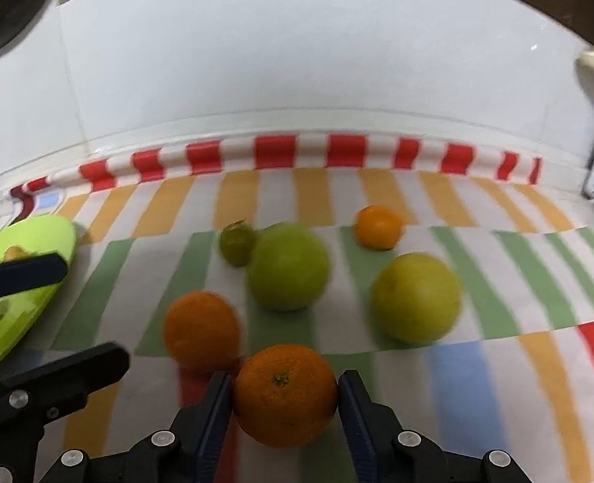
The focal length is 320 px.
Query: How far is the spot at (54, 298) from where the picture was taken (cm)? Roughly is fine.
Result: Looks like 19 centimeters.
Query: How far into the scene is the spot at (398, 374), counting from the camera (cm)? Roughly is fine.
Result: About 15 centimeters from the camera.
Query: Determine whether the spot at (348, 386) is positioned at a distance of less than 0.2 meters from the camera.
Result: Yes
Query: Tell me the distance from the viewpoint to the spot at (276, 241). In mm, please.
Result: The camera is 166 millimeters from the spot at (276, 241).
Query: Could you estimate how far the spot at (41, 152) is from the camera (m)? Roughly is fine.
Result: Somewhere near 0.31 meters.
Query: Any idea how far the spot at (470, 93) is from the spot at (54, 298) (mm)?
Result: I'd say 463 millimeters.
